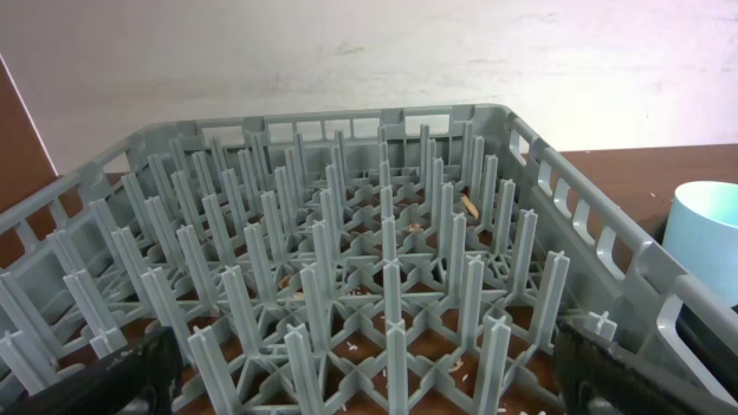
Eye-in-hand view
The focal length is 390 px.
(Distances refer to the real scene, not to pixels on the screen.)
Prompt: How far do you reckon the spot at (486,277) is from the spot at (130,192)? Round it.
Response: 39 centimeters

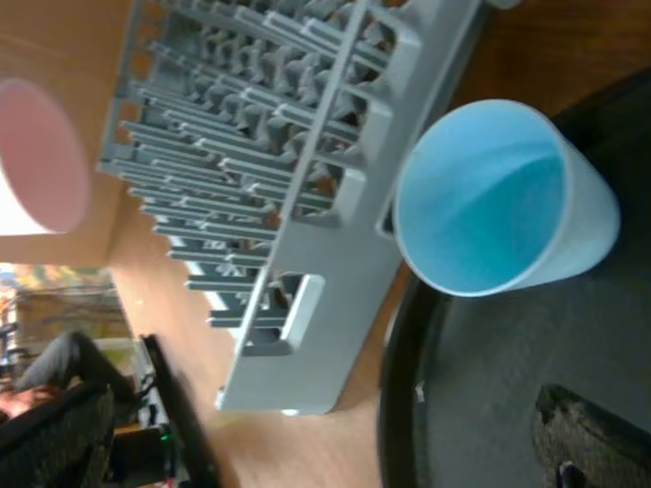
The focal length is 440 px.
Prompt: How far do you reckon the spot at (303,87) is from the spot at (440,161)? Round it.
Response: 23 centimeters

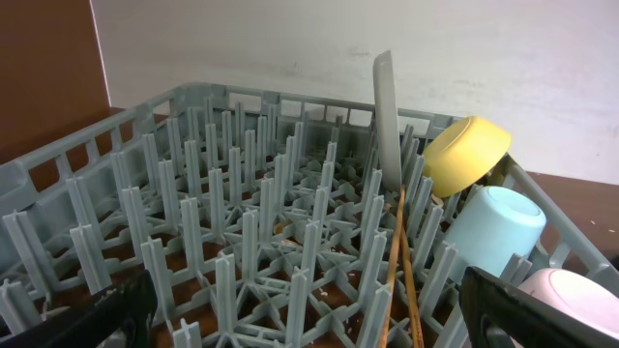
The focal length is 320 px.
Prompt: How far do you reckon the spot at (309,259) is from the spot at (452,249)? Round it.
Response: 11 centimeters

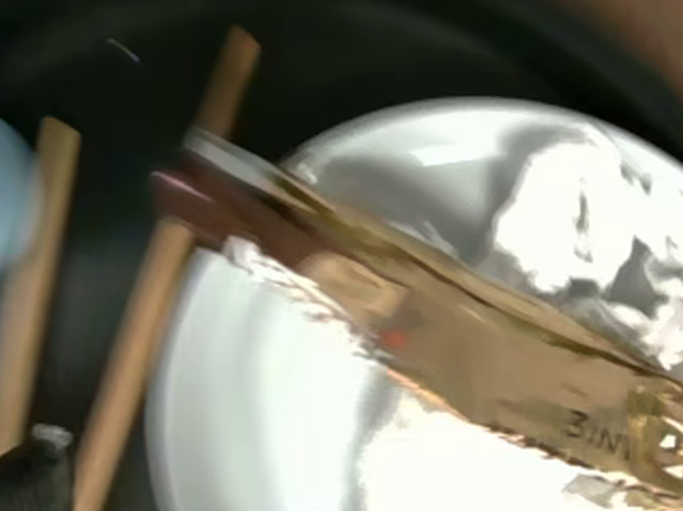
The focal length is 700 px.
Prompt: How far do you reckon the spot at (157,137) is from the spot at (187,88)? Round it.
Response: 2 centimeters

